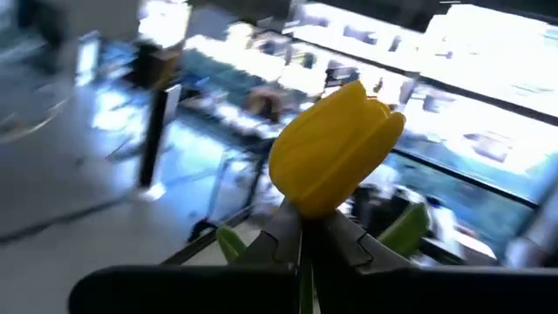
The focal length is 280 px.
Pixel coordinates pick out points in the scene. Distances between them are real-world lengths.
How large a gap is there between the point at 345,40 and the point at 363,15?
320 millimetres

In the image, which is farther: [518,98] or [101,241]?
[518,98]

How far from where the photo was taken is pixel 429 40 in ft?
10.052

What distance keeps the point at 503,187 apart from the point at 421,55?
1759 millimetres

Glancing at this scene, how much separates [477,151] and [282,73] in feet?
8.046

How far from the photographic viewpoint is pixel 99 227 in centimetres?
185.3

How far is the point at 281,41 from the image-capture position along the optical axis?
348.5 centimetres

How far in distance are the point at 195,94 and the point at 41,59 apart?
2234mm

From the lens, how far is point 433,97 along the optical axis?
10.436 ft

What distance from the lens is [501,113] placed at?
9.918 feet

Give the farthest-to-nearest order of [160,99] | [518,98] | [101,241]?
[518,98], [160,99], [101,241]

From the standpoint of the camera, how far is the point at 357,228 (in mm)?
76

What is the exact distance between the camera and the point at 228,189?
2.953 meters

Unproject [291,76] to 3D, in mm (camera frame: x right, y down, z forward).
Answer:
(125, -1053, 3562)

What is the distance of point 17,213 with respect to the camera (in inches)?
67.17

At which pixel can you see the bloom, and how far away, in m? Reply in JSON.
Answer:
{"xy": [336, 149], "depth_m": 0.082}

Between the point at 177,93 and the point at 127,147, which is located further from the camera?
the point at 127,147

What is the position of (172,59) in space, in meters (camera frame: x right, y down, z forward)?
(-0.905, -0.826, 2.320)
